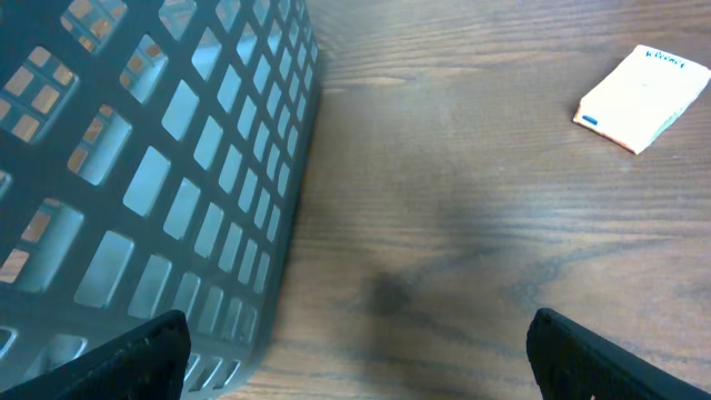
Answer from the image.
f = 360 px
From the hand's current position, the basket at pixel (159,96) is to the left.
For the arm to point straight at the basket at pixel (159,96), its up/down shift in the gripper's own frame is 48 mm up.
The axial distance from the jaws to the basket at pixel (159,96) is 69 mm.
